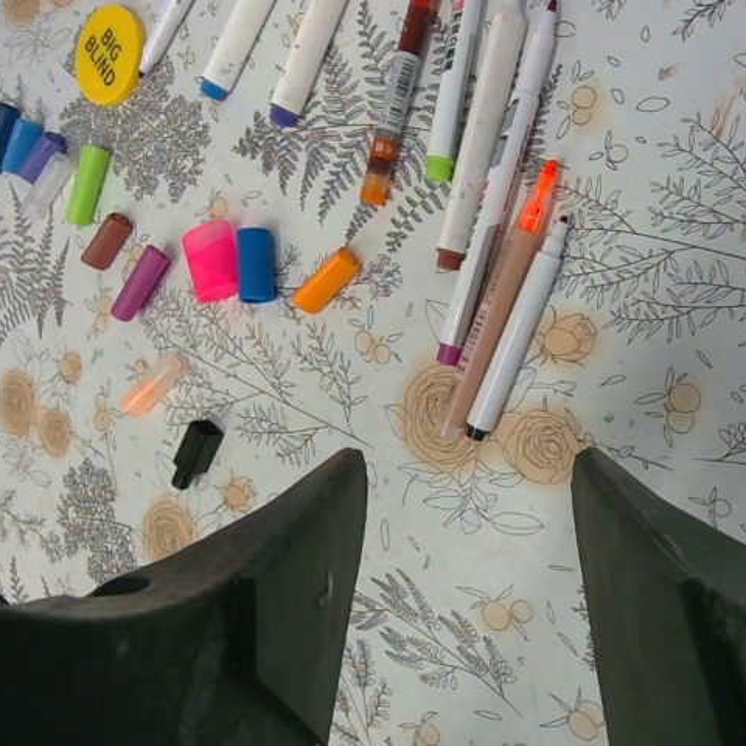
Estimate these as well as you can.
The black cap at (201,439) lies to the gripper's left.
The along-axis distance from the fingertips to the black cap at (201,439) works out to 9.4 centimetres.
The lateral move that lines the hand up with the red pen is 2.5 centimetres left.
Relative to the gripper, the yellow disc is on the left.
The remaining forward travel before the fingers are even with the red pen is 17.4 centimetres.
